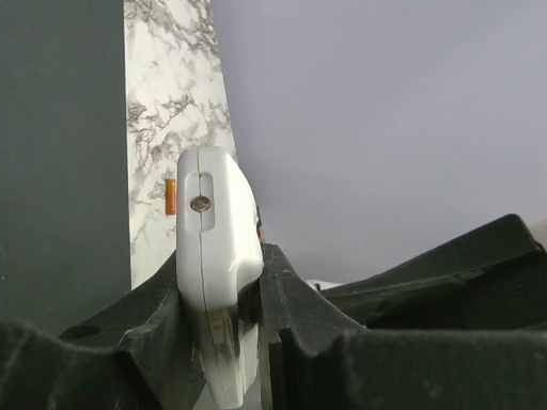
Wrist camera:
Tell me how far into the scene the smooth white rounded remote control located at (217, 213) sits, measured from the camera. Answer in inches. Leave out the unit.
4
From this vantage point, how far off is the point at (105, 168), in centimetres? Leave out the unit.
31
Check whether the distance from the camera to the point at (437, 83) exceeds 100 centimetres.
no
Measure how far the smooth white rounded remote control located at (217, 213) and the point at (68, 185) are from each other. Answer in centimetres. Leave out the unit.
21
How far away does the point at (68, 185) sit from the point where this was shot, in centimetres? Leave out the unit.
27
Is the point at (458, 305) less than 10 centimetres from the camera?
no
